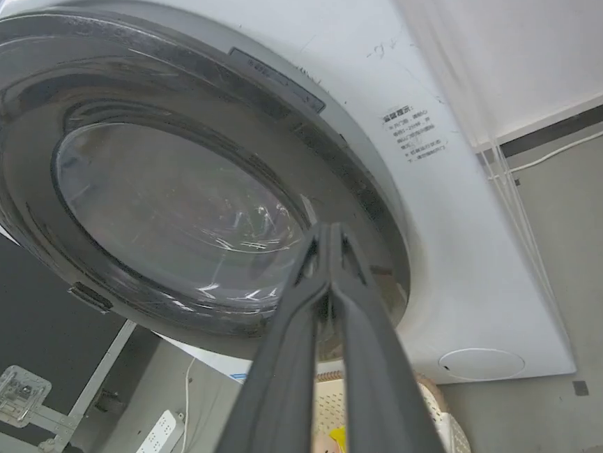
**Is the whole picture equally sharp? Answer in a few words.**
No, the nearby gripper is blurry.

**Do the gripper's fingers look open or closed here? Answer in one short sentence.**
The gripper looks closed, with its fingertips together.

**Is the spot at (x=525, y=377) or the spot at (x=120, y=380) the nearer one?**
The spot at (x=525, y=377) is the nearer one.

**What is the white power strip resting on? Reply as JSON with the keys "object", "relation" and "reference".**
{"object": "white power strip", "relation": "on", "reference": "grey floor"}

